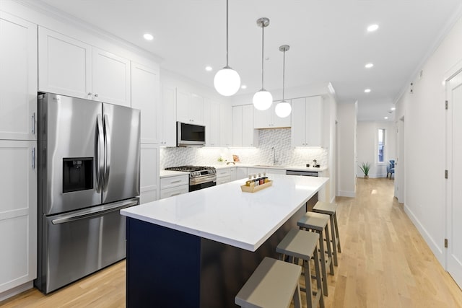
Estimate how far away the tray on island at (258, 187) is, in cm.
213.7
